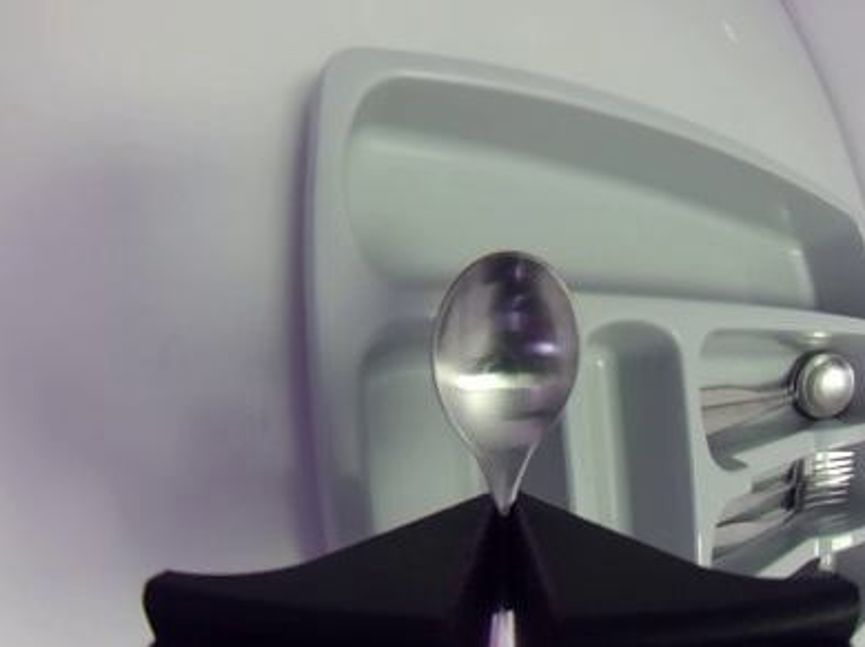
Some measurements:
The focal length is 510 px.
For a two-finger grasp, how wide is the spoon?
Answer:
2.7 centimetres
